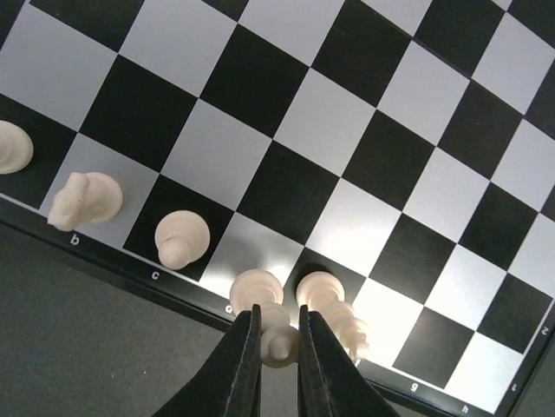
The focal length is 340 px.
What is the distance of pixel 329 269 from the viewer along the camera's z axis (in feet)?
0.465

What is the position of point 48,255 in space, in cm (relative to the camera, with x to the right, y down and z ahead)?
(-8.4, 1.7, 12.4)

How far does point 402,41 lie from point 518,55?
54 mm

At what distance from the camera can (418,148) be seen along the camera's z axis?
0.467ft

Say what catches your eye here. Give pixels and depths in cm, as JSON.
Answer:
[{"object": "knight", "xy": [83, 200], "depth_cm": 10.1}, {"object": "bishop", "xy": [181, 239], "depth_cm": 10.2}, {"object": "taller white neighbour", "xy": [334, 308], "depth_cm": 11.5}]

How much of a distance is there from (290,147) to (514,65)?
10.6cm

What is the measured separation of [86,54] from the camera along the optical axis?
11.8 centimetres

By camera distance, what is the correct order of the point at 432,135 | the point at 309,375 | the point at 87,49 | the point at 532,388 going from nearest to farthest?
the point at 309,375 → the point at 87,49 → the point at 432,135 → the point at 532,388

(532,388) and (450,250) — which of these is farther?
(532,388)

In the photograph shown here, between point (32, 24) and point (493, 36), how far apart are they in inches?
7.00

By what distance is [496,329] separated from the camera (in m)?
0.160

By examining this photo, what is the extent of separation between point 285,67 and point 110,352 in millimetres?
139

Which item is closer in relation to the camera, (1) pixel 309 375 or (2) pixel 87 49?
(1) pixel 309 375

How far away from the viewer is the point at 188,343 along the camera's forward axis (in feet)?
0.496

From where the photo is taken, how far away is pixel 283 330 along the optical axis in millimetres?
90

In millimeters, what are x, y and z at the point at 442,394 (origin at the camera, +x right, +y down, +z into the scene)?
(78, 87, 159)

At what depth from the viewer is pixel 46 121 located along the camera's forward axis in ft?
0.388

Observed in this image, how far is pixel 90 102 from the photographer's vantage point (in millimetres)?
120
